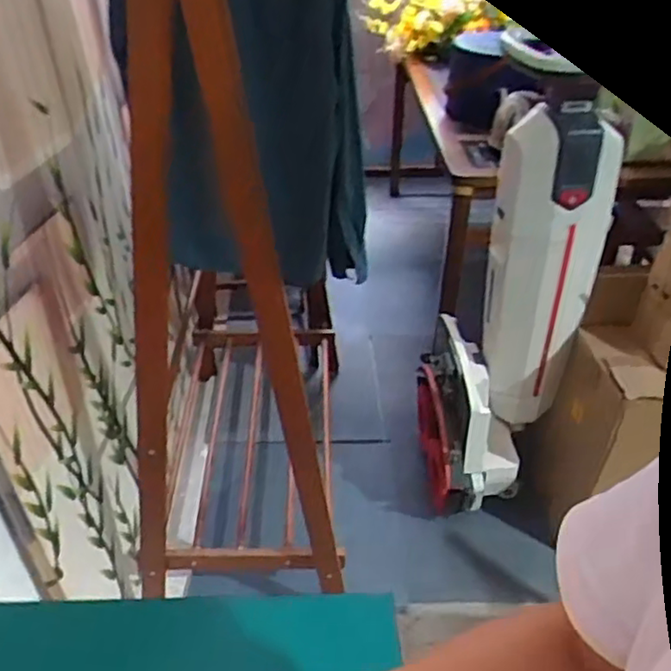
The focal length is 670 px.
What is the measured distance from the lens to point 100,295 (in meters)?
1.274

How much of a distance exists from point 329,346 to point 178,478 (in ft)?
1.965

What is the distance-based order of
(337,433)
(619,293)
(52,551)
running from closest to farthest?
1. (52,551)
2. (619,293)
3. (337,433)

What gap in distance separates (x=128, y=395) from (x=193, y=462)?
46.7 centimetres

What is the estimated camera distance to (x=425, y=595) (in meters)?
1.553

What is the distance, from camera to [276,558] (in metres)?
1.405

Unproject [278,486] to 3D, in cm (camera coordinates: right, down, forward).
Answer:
(-16.1, 42.2, 187.2)

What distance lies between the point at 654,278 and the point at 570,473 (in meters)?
0.552

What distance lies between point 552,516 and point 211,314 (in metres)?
1.430

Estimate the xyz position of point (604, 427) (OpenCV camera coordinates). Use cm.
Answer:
(66.6, 22.8, 165.6)

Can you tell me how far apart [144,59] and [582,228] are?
3.065 feet

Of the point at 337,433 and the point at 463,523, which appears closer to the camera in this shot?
the point at 463,523

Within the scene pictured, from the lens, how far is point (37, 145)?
1045mm

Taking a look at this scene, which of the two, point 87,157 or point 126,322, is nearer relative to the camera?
point 87,157

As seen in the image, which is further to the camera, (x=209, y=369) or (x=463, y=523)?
(x=209, y=369)

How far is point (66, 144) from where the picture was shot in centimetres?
114.1

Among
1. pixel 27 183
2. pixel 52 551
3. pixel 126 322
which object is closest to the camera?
pixel 27 183

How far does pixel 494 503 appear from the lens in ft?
5.726

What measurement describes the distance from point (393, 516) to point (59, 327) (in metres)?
1.005

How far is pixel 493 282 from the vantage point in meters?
1.579

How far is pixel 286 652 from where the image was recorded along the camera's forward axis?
0.695m

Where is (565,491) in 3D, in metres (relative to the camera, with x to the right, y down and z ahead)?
(0.599, 0.406, 1.740)

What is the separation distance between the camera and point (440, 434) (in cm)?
170.1
